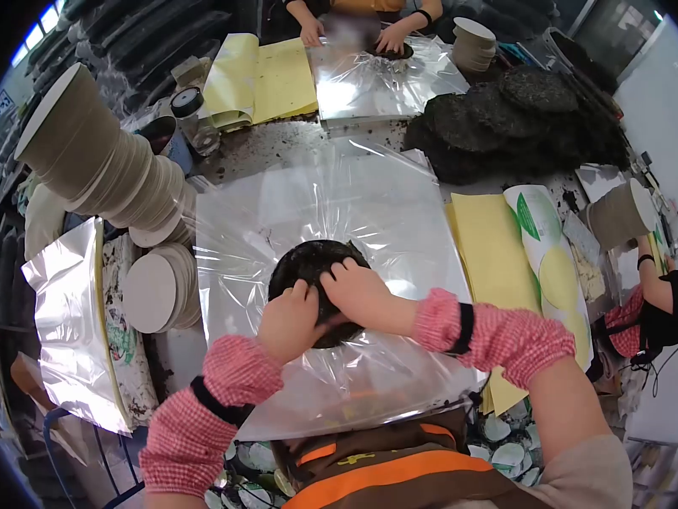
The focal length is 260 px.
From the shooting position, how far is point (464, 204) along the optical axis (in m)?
0.48

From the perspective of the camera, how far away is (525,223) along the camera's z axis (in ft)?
1.59

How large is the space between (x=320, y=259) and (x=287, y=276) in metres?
0.08

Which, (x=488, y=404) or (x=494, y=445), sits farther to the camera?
(x=494, y=445)

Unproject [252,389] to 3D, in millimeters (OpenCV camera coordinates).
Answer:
(-107, 161, 274)

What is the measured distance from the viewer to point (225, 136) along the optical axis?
0.60 metres

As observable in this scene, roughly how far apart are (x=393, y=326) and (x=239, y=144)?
0.56m

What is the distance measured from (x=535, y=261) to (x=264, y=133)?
2.353 ft

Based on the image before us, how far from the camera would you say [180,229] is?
461 mm

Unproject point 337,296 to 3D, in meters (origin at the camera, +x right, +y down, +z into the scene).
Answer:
(-0.002, 0.061, 0.374)

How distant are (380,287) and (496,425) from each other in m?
1.01

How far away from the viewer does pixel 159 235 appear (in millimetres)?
413

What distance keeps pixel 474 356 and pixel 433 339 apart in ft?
0.19

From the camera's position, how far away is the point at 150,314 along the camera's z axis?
373mm

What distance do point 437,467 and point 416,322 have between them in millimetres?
182

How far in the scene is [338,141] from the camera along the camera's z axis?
0.58 m

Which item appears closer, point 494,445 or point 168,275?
point 168,275

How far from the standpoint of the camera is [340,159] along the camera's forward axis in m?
0.55

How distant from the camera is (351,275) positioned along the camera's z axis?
1.262ft

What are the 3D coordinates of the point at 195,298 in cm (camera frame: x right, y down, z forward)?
(-27.7, 8.1, 44.3)
